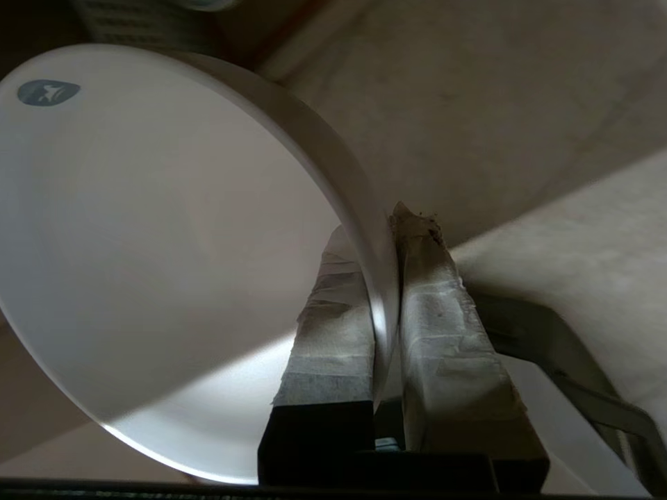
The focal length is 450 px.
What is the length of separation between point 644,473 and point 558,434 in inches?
4.45

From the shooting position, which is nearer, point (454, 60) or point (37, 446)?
point (454, 60)

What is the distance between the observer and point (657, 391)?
25.62 inches

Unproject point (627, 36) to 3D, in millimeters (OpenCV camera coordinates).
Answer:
(333, -242, 492)

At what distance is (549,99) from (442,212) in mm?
201

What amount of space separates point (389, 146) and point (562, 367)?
0.365 meters

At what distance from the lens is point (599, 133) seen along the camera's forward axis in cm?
53.9

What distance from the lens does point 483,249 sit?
65.2 centimetres

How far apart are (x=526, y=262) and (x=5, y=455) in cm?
106.5

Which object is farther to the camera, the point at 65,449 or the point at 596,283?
the point at 65,449

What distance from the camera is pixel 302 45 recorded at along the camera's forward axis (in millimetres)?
542

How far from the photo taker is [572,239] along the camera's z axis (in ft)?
1.973

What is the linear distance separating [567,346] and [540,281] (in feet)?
0.412

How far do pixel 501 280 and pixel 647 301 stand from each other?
0.196m

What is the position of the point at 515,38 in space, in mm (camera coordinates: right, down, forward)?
(220, -256, 532)

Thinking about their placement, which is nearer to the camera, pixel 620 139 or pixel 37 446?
pixel 620 139

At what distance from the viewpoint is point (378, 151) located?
25.61 inches

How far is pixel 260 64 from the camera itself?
21.35 inches

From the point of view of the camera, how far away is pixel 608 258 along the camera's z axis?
595mm

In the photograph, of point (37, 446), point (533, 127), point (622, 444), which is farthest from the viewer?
point (37, 446)

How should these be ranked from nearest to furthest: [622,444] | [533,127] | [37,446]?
1. [622,444]
2. [533,127]
3. [37,446]

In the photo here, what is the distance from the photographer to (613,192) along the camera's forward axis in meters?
0.560

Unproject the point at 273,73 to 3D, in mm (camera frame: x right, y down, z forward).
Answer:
(-75, -222, 564)
